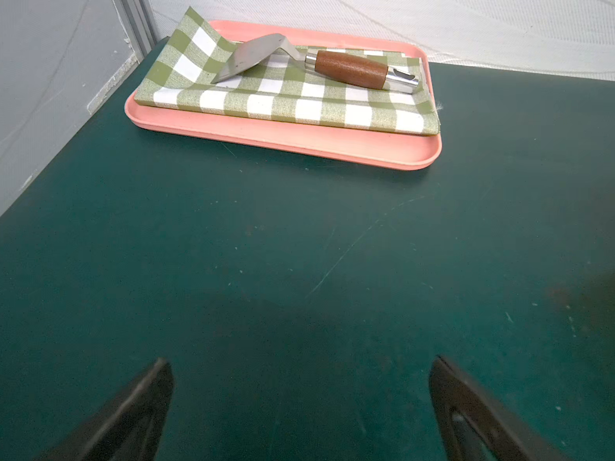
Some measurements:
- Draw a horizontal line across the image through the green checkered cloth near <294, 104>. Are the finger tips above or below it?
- Below.
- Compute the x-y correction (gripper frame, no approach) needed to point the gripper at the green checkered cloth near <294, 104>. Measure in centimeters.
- Left by 0.6 cm; up by 7.4 cm.
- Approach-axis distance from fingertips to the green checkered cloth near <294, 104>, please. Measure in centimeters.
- 19.9 cm.
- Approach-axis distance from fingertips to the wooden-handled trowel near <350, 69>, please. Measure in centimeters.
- 26.0 cm.
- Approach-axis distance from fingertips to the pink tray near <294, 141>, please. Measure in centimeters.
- 18.1 cm.
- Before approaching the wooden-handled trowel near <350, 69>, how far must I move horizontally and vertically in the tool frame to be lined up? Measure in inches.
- Right by 2.1 in; up by 4.1 in.
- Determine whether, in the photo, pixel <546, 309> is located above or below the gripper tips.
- Above.
